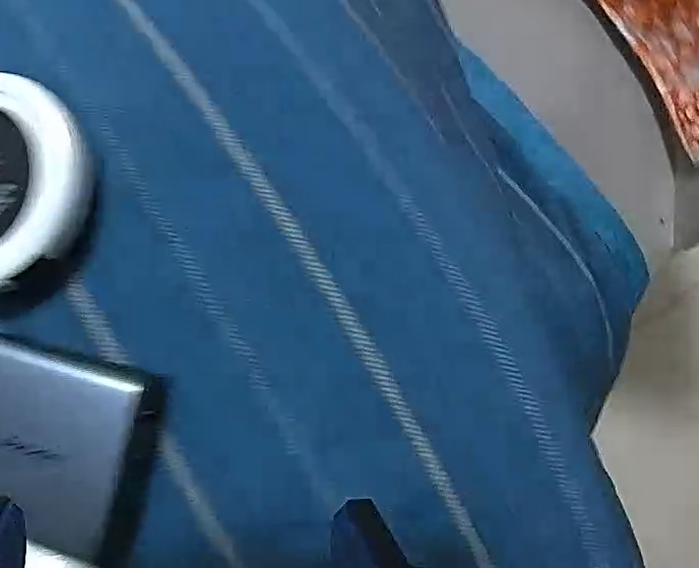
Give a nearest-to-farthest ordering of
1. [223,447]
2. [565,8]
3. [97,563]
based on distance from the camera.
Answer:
[97,563], [223,447], [565,8]

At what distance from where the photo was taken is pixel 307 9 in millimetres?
197

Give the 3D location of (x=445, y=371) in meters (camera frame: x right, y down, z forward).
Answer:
(0.029, 0.025, 0.185)

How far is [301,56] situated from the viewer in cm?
19.5

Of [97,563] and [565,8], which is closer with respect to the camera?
[97,563]

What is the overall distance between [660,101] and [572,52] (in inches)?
3.52

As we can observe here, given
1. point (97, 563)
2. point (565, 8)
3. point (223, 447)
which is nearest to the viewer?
point (97, 563)

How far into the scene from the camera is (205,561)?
17.4cm

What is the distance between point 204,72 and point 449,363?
0.119 m

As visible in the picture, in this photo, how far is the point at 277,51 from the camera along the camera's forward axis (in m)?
0.195

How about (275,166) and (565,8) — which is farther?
(565,8)

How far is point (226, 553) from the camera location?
0.572 feet

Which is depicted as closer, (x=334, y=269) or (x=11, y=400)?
(x=11, y=400)

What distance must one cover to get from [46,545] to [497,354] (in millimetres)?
143

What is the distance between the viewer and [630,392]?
895 mm

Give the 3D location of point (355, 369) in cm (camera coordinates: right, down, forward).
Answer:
(0.2, 2.5, 18.4)

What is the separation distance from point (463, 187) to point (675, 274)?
2.926 ft

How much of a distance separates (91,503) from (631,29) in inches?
21.65

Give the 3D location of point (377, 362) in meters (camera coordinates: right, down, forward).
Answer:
(0.009, 0.023, 0.184)

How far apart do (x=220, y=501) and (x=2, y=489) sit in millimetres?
65

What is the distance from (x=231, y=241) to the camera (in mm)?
186

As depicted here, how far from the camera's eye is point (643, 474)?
2.894 ft

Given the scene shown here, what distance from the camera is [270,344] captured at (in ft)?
0.601
